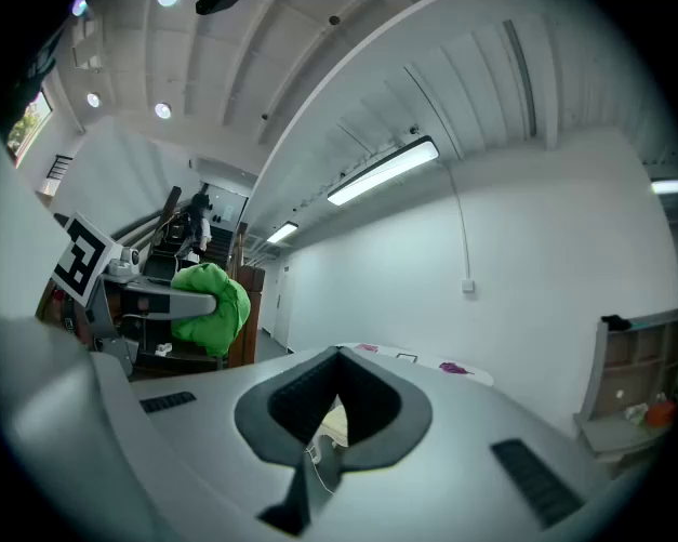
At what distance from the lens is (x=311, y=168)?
63.65 inches

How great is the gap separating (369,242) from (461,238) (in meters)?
0.983

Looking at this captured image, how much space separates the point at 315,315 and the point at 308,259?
3.435 feet

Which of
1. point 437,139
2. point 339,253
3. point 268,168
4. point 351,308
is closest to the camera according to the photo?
point 437,139

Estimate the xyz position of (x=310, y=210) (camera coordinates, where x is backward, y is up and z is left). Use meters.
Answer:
(-2.486, 0.958, 0.444)

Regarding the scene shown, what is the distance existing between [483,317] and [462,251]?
1.676 ft

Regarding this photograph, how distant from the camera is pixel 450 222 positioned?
1.192m

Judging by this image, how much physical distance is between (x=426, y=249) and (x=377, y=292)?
633mm

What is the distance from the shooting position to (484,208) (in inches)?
38.40

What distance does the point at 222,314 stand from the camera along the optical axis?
0.176m

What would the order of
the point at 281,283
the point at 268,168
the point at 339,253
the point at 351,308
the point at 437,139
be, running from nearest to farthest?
the point at 437,139, the point at 268,168, the point at 351,308, the point at 339,253, the point at 281,283

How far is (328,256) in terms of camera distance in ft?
8.107

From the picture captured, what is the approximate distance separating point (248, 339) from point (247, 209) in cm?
202.1

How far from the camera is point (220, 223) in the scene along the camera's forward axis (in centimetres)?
448.0

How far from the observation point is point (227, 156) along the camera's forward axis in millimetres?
3412

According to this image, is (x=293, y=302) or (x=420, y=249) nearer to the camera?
(x=420, y=249)

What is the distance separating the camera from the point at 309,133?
995 millimetres

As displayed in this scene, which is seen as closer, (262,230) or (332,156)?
(332,156)

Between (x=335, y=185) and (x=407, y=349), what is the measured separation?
1905 millimetres

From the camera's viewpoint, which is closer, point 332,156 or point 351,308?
point 332,156

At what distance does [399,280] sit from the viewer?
4.849 ft

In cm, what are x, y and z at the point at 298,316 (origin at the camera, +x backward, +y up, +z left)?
(-281.1, -80.7, 70.9)

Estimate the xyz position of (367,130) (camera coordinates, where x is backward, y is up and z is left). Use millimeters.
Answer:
(-1121, 1184, -237)
